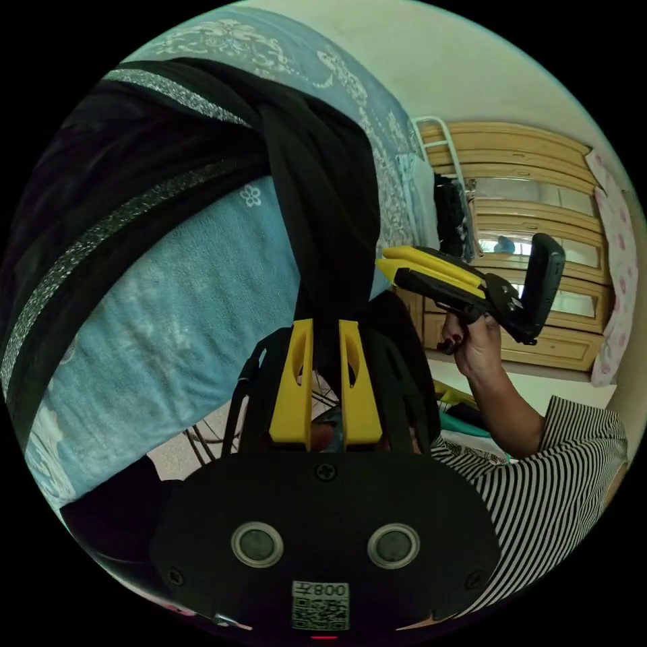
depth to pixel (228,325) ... 13 cm
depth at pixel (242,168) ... 11 cm
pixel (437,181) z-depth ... 58 cm
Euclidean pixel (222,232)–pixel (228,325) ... 7 cm
